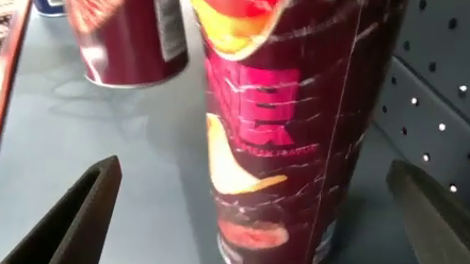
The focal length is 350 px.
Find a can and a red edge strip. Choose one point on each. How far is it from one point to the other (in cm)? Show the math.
Can: at (125, 19), depth ≈ 18.5 cm
Red edge strip: at (21, 14), depth ≈ 43.3 cm
Gap across the image ≈ 23.9 cm
Depth gap = 43.3 - 18.5 = 24.8 cm
Straight-line distance = √(gap across the image² + depth gap²) = √(23.9² + 24.8²) = 34.4 cm
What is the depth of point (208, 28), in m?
0.094
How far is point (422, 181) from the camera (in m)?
0.105
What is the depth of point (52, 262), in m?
0.076
